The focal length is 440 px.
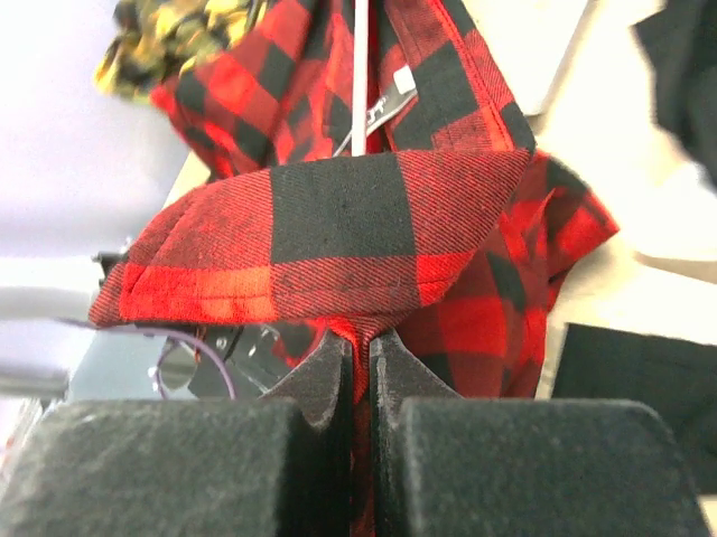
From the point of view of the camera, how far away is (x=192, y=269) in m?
0.116

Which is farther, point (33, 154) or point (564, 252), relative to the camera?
point (33, 154)

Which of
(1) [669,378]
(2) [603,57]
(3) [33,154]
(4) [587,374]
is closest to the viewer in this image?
(1) [669,378]

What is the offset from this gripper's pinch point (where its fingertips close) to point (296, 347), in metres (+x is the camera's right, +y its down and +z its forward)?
(-0.081, 0.070, 0.368)

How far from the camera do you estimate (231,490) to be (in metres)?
0.030

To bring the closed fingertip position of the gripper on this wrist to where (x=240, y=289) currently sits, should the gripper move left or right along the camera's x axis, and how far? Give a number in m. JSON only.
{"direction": "left", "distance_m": 0.031}

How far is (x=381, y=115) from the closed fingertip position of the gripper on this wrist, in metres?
0.087

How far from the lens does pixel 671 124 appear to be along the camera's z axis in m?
0.313

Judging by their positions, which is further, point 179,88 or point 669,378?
point 179,88

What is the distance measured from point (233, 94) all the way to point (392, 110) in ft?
0.921

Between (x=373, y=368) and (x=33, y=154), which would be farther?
(x=33, y=154)

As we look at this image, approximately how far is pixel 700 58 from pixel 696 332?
0.205 meters

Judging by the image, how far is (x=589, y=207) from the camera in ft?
1.033

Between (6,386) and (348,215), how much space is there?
2.797 ft

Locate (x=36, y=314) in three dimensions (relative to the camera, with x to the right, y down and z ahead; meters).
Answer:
(-0.355, 0.044, 0.467)

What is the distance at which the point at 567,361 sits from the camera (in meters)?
0.355

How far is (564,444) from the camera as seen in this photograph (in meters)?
0.032

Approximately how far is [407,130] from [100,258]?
48.5 cm

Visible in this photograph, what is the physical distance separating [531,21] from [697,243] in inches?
12.07

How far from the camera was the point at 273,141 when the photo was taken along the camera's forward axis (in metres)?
0.416

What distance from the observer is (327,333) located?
12.0 cm

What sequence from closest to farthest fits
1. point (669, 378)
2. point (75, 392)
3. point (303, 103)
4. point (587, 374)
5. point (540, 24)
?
point (669, 378) < point (587, 374) < point (303, 103) < point (540, 24) < point (75, 392)

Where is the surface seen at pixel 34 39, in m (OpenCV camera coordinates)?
(-0.476, -0.337, 0.624)

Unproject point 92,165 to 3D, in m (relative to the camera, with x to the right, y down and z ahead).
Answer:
(-0.456, -0.183, 0.725)

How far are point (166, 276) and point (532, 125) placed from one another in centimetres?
41.7

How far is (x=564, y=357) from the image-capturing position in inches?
14.11

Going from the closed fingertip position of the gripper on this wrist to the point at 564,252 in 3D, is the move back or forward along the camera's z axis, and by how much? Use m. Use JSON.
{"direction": "forward", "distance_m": 0.183}
